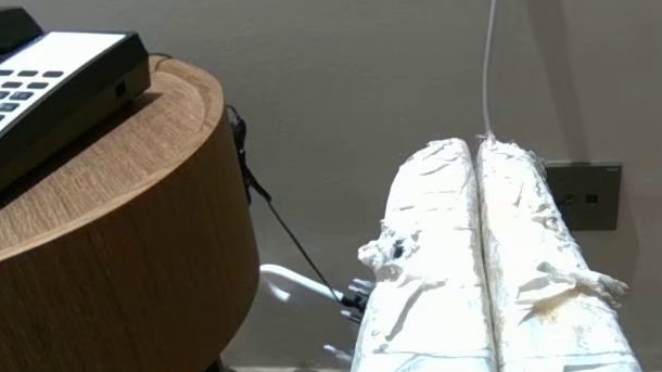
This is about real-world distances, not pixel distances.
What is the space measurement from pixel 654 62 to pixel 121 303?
1.855ft

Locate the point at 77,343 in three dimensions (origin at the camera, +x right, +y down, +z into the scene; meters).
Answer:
(-0.153, 0.097, 0.442)

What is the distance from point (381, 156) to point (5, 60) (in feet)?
1.340

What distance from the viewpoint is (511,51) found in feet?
2.385

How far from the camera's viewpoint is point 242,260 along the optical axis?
558 mm

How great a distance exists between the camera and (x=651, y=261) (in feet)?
2.733

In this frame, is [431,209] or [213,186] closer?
[431,209]

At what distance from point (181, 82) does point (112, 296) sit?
235mm

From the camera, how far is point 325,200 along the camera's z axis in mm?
879

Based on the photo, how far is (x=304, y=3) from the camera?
0.746m

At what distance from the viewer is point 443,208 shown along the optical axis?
0.112 meters

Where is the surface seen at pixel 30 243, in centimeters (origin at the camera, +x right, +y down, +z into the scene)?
(-16.7, 3.3, 41.1)

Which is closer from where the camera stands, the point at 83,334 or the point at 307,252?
the point at 83,334

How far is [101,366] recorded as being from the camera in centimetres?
45.7

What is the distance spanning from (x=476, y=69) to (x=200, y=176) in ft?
1.205

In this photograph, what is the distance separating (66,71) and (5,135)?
0.081 metres

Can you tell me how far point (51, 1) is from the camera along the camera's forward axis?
0.801m

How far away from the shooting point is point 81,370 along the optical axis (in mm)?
449

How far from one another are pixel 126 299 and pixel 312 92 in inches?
15.77

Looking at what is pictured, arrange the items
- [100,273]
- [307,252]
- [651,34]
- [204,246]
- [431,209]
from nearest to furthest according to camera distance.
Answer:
[431,209] → [100,273] → [204,246] → [651,34] → [307,252]

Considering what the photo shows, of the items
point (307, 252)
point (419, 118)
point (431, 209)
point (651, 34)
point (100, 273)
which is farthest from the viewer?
point (307, 252)

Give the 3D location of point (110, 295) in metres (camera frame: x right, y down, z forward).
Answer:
(-0.135, 0.068, 0.448)

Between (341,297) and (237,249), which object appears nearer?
(237,249)
